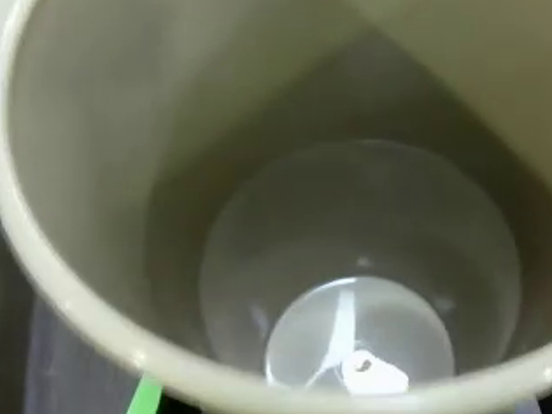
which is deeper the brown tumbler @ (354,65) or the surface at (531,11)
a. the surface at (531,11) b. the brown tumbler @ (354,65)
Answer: b
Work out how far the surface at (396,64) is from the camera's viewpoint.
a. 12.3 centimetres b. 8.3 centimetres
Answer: a
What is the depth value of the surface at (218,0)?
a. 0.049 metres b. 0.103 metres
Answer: b
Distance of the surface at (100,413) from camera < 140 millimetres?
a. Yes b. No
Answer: b
